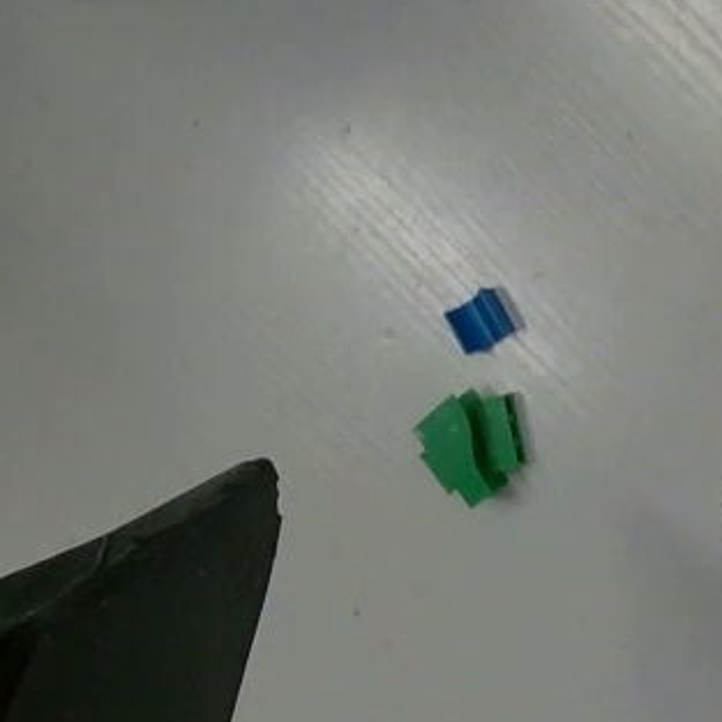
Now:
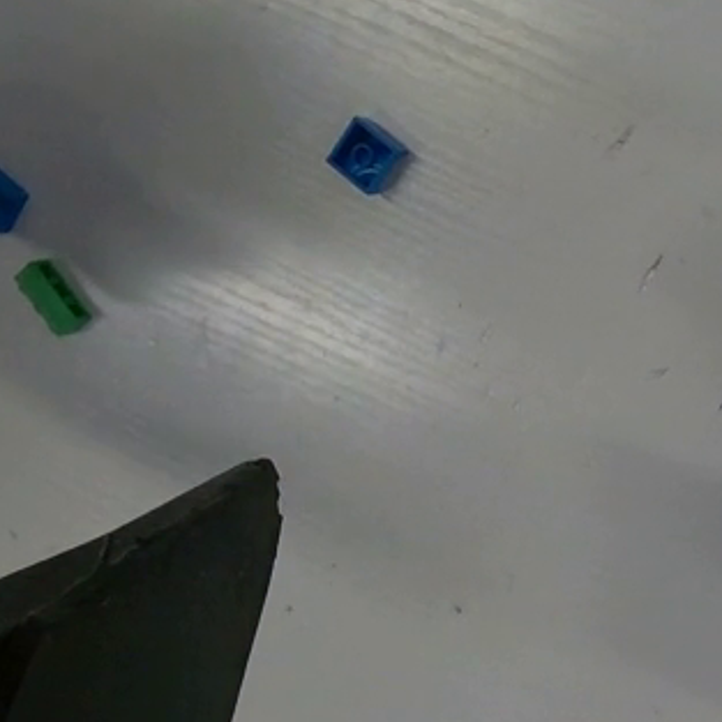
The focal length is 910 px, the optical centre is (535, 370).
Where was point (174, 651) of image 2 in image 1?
on the gripper
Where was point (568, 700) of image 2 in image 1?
out of view
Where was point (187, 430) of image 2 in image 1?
[578, 605]
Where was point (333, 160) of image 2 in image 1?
out of view
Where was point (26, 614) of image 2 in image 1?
on the gripper
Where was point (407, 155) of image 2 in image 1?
out of view
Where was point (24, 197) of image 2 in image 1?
[511, 330]
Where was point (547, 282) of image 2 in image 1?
out of view
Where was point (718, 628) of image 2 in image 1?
out of view
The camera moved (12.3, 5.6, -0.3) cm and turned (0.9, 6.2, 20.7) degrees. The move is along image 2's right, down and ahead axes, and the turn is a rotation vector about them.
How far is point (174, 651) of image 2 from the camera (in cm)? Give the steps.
In image 1: it moves with the camera, so can't triangulate
Depth by eye ~ 10.8 cm
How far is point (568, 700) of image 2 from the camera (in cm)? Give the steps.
In image 1: out of view, so can't triangulate
Depth by eye ~ 28.6 cm
